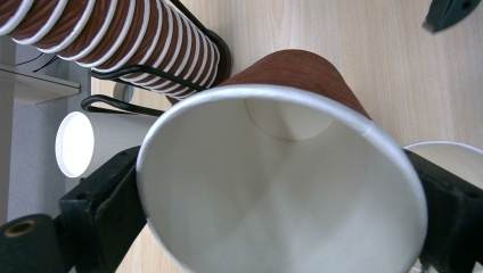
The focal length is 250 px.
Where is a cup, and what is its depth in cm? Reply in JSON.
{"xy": [280, 189], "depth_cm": 12.1}
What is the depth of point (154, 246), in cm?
34.5
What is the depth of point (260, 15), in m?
0.29
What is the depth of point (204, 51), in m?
0.27
